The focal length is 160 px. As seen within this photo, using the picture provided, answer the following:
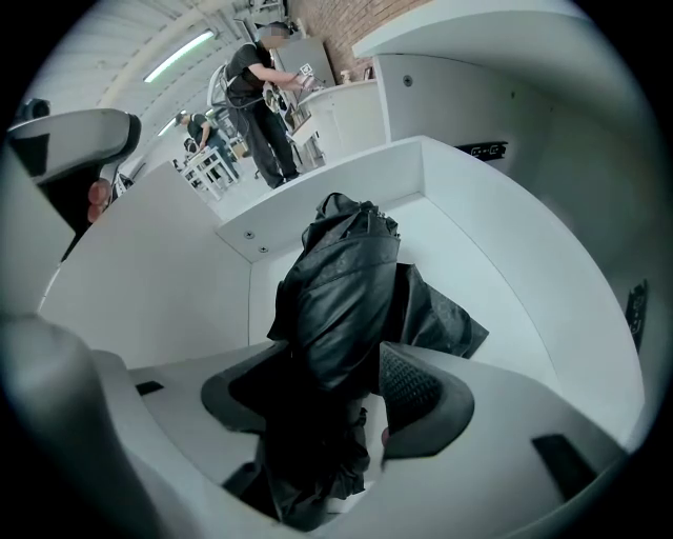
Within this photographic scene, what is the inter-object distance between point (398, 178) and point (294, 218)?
0.516 feet

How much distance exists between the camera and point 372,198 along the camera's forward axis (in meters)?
0.218

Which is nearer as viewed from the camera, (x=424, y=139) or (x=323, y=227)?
(x=323, y=227)

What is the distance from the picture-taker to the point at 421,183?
21.1 cm

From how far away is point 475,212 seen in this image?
0.452ft

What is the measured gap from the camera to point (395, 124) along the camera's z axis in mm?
163

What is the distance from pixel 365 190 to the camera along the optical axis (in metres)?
0.205

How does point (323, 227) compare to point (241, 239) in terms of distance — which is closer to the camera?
point (323, 227)

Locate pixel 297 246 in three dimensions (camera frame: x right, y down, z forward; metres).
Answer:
(-0.059, -0.029, 0.233)

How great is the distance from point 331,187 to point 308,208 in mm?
41

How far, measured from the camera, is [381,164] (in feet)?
0.596

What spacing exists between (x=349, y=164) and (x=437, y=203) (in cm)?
13.6

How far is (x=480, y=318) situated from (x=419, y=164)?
0.683 feet

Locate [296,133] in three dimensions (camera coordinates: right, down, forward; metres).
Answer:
(-0.350, -1.157, 1.122)

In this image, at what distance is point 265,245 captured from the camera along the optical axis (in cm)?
23.3

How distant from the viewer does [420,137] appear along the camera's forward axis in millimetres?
161

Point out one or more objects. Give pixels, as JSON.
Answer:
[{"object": "black umbrella", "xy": [343, 296]}]

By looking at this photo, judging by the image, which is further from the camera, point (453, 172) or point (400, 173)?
point (400, 173)
